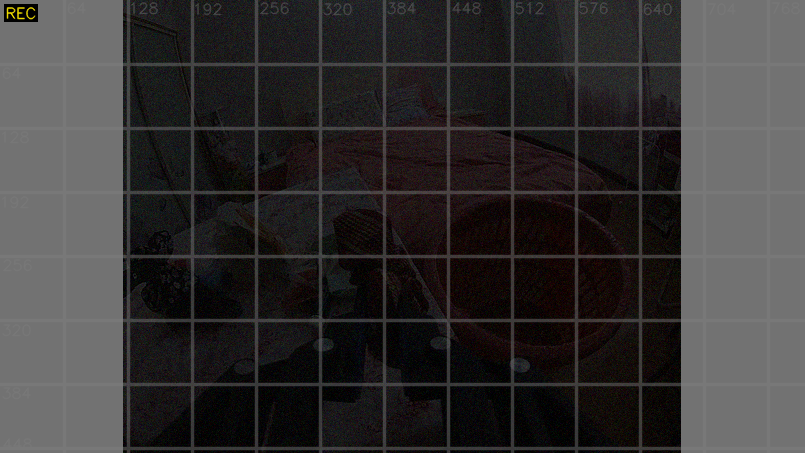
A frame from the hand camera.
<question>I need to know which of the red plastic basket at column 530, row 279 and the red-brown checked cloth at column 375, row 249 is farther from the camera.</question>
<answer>I'd go with the red plastic basket.</answer>
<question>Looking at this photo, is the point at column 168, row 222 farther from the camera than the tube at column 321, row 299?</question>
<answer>yes</answer>
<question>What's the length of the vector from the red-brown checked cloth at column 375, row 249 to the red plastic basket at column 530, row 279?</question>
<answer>The distance is about 42.8 cm.</answer>
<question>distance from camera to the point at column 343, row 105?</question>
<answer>About 213.0 cm.</answer>
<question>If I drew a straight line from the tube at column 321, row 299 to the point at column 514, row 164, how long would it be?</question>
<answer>~113.5 cm</answer>
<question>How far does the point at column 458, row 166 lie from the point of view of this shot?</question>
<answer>Its depth is about 121.2 cm.</answer>
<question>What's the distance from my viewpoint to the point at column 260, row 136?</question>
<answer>218.5 cm from the camera.</answer>
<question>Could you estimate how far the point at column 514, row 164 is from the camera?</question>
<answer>The depth is 112.5 cm.</answer>
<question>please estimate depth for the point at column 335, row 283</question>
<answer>The camera is 27.7 cm from the point at column 335, row 283.</answer>
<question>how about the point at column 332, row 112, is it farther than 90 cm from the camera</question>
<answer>yes</answer>
